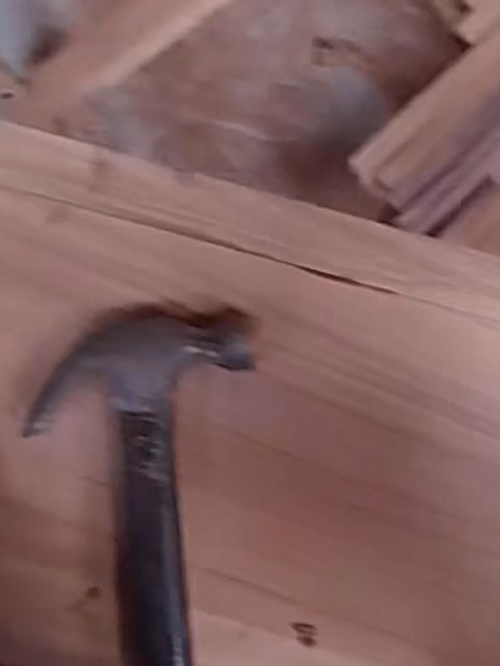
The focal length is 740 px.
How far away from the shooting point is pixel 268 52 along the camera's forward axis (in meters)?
1.204

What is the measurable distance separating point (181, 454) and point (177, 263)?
110 millimetres

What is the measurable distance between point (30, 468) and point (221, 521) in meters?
0.118

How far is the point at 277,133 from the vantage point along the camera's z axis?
1261mm

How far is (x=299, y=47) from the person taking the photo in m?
1.204

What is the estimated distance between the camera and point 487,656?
1.326ft

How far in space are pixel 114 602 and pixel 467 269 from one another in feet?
0.937

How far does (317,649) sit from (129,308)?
0.753 ft

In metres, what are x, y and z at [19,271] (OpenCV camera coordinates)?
(-0.132, -0.031, 0.453)

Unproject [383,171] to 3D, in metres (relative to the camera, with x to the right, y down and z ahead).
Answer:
(0.167, -0.190, 0.960)

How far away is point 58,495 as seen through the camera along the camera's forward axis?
441mm

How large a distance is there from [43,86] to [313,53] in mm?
407

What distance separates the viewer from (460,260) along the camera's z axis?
16.97 inches

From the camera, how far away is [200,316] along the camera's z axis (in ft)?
1.444

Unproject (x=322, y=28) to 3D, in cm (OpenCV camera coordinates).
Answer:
(11.2, -43.4, 119.7)

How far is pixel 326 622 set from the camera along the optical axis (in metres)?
0.416

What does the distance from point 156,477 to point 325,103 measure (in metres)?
0.955

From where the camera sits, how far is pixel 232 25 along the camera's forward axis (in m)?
1.180
